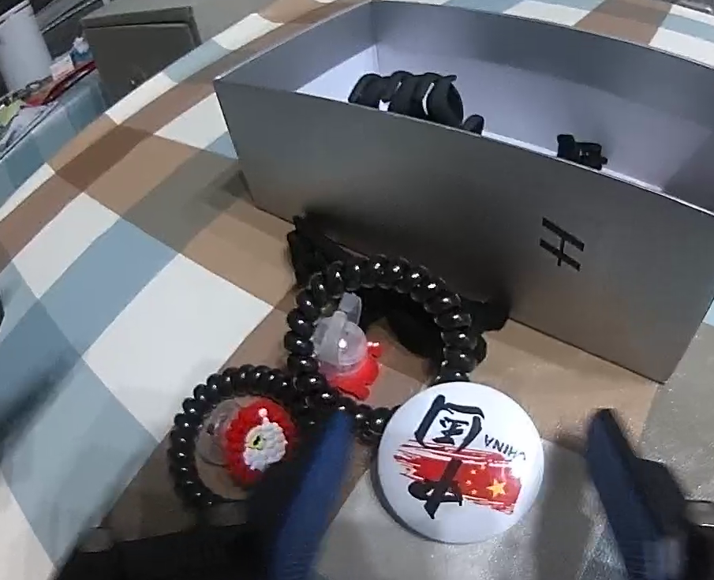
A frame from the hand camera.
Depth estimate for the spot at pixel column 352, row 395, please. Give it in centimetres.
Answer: 14.3 cm
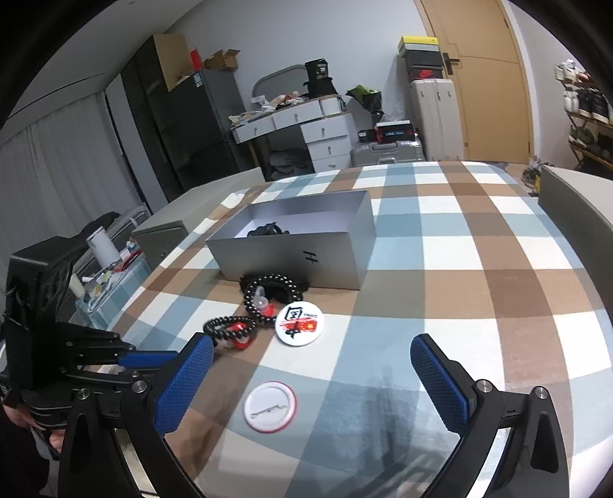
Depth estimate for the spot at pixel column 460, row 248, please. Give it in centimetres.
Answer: 22.5 cm
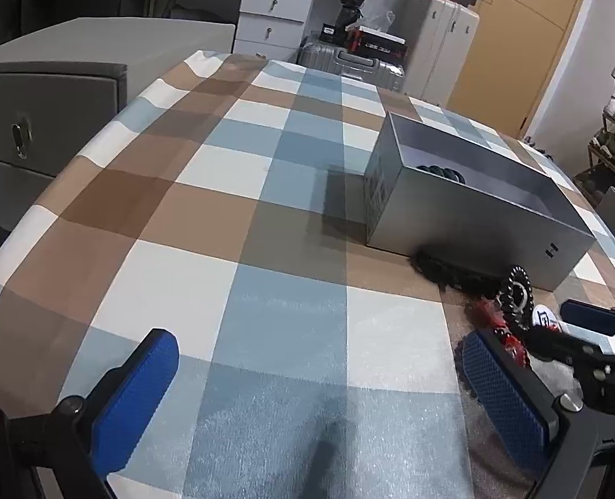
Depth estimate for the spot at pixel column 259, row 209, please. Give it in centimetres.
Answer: 22.5 cm
